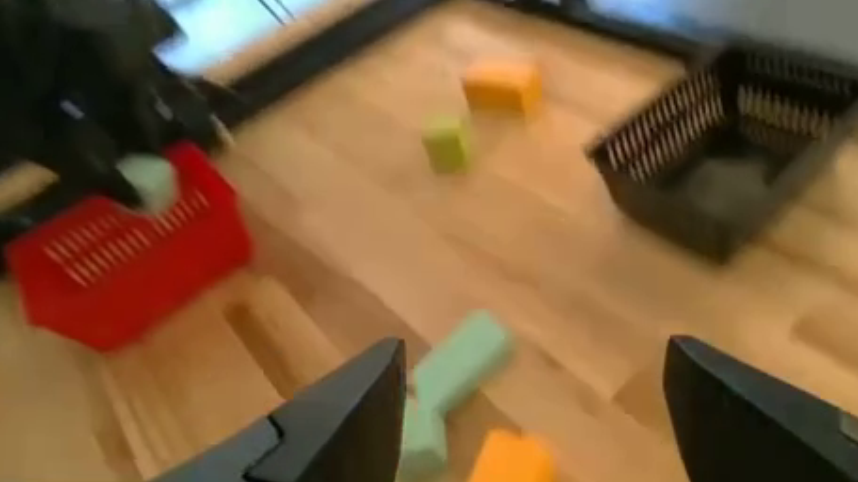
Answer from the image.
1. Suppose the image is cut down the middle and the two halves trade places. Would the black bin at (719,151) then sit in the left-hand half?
Yes.
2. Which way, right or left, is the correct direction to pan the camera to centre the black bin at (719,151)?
Right.
